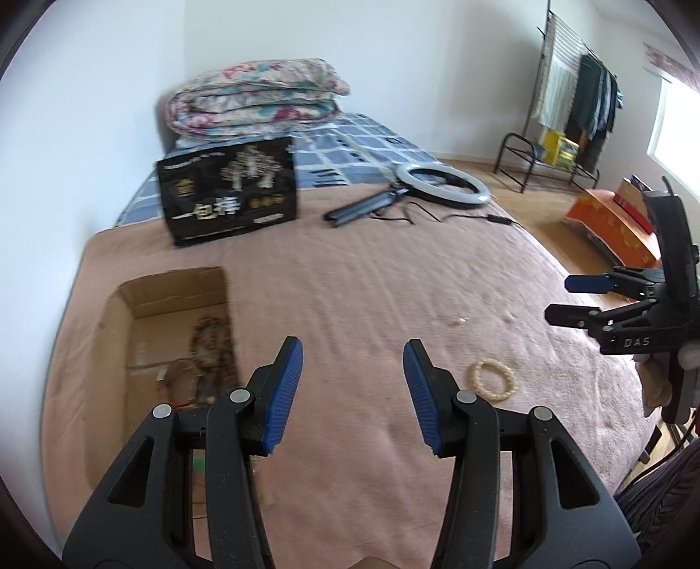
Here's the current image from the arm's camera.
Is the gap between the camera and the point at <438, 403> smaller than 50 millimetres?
no

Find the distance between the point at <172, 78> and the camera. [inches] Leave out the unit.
30.2

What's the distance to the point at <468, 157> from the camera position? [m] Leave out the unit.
1.871

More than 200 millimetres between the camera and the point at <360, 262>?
yes

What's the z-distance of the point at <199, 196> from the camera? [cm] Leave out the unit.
36.4

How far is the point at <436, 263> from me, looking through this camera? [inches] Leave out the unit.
16.4

